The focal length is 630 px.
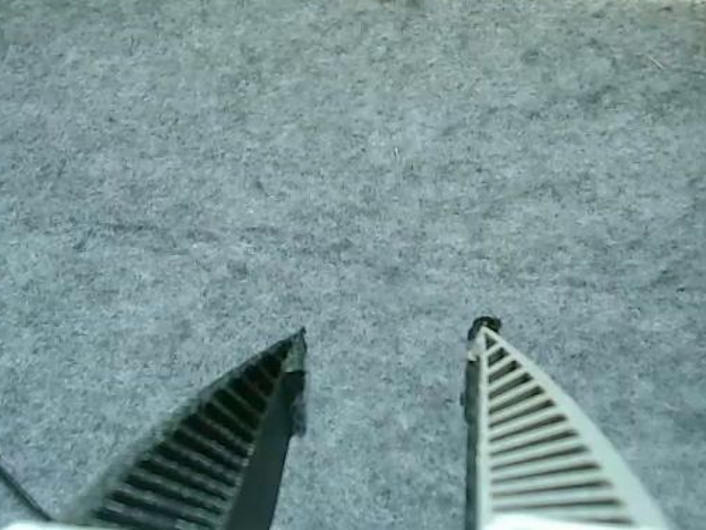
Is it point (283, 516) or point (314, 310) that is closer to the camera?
point (283, 516)

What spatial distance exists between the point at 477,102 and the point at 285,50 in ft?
0.260

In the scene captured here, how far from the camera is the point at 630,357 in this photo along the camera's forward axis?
0.190 m

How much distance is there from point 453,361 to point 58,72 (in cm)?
20.1

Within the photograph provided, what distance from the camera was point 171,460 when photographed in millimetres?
95

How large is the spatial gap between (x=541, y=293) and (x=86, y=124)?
183 mm

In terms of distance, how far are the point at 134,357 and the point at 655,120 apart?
0.630ft

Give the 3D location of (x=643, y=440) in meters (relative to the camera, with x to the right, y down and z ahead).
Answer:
(0.080, 0.048, 0.181)

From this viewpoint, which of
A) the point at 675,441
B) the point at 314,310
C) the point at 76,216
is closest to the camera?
the point at 675,441

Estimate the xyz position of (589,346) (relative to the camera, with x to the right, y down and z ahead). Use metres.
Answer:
(0.070, 0.024, 0.192)

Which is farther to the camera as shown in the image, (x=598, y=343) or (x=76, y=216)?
(x=76, y=216)

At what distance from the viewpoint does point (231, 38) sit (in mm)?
259

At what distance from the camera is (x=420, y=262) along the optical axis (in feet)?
0.686

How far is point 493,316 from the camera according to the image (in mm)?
199

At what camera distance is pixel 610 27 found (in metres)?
0.239

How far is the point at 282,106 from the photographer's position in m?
0.242

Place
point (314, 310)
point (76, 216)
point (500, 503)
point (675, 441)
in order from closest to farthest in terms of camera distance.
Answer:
point (500, 503)
point (675, 441)
point (314, 310)
point (76, 216)

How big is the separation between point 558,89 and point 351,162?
0.256ft

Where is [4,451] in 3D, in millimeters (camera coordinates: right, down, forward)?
(-110, 59, 199)

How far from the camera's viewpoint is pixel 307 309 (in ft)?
0.678

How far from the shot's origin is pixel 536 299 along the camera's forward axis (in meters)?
0.200

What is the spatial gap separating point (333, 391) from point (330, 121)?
3.97 inches
